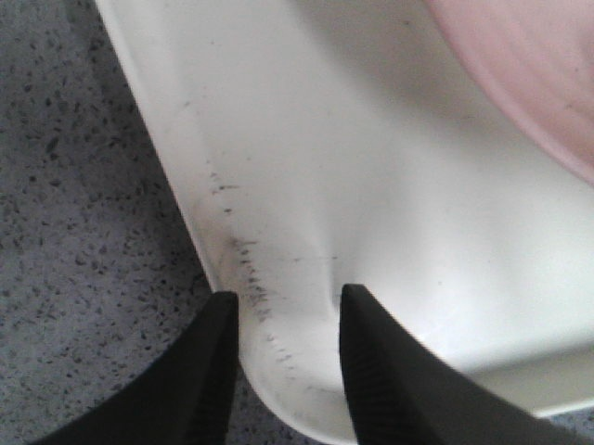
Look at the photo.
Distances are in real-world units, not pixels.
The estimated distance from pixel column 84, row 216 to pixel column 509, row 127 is 0.127 metres.
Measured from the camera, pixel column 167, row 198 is 0.139 metres away.
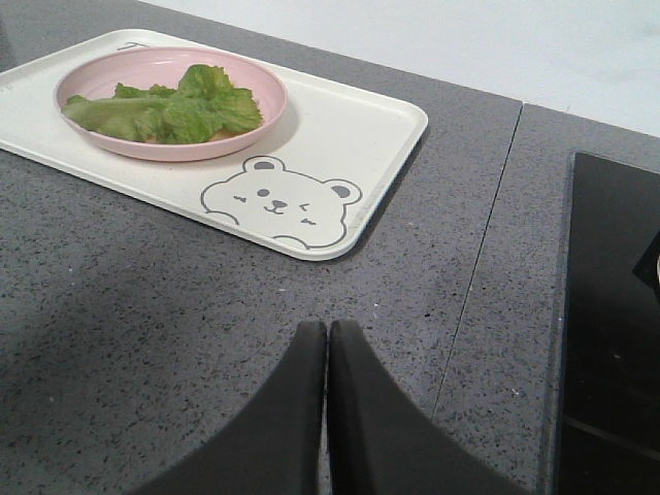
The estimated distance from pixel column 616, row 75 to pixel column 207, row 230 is 0.485 metres.
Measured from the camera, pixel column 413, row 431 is 0.074 metres away.
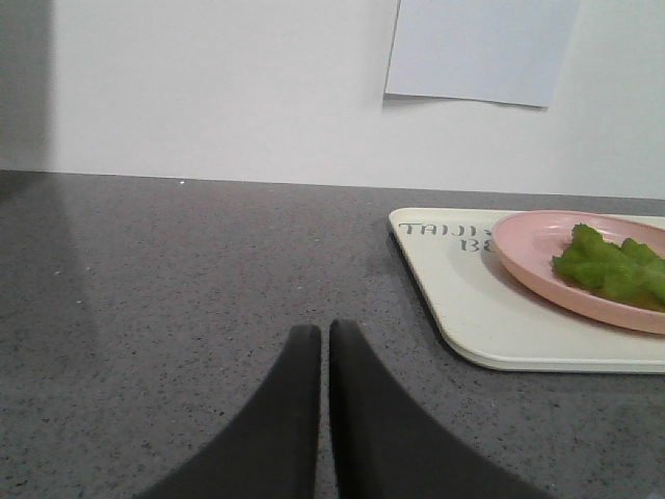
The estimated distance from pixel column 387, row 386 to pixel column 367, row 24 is 0.586 metres.
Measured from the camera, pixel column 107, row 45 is 0.600 metres away.
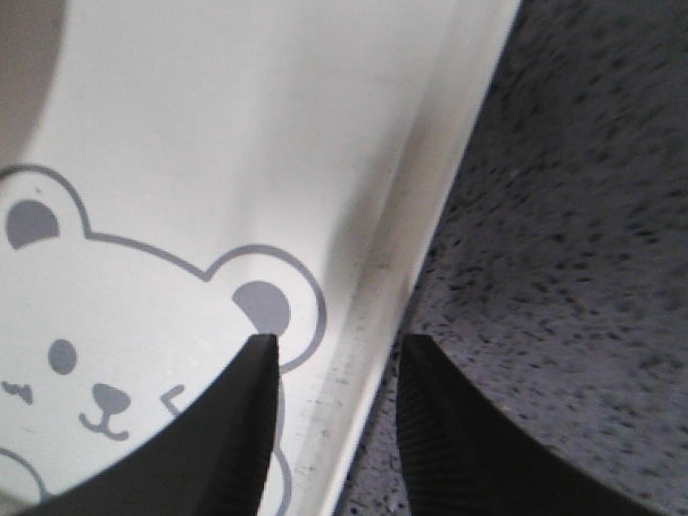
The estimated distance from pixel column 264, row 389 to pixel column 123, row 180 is 0.076 metres.
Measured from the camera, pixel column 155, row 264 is 0.149 metres away.
